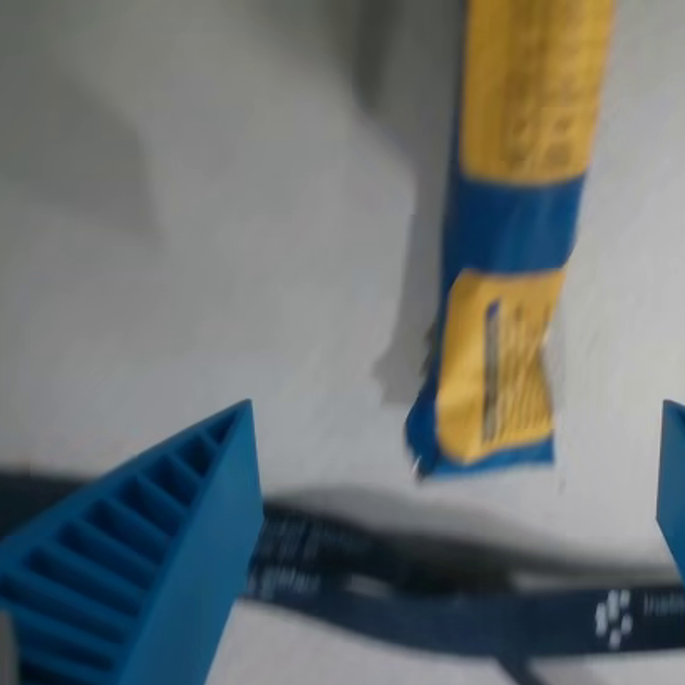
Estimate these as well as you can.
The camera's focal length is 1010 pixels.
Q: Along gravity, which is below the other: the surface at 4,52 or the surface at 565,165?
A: The one that's lower is the surface at 4,52.
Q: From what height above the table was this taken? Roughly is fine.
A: The camera is 26cm above the table.
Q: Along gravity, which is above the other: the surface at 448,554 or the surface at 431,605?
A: The one that's higher is the surface at 431,605.
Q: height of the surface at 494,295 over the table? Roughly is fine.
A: Relative to the table, the height of the surface at 494,295 is 3cm.
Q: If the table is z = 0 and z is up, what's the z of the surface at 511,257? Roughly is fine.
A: Relative to the table, the height of the surface at 511,257 is 4cm.
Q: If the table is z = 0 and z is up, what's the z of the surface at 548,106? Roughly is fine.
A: The surface at 548,106 is 4cm above the table.
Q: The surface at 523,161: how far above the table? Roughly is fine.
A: Measured up from the table, the surface at 523,161 is at 4cm.
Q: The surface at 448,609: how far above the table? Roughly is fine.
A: Relative to the table, the height of the surface at 448,609 is 2cm.
